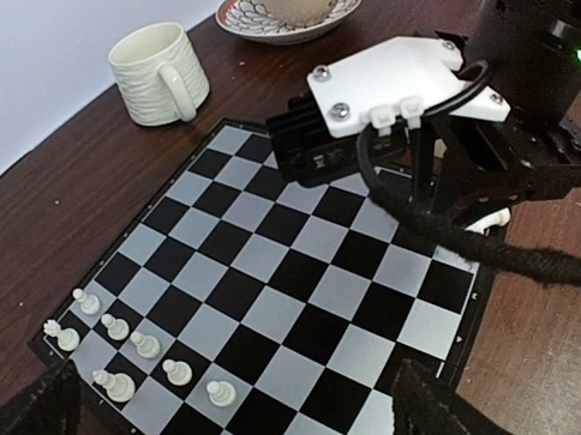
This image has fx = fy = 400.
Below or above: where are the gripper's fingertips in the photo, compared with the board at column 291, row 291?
below
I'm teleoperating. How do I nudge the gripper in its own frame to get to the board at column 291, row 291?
3.5 cm right, 8.8 cm down and 14.2 cm forward
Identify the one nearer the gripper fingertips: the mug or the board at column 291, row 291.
board
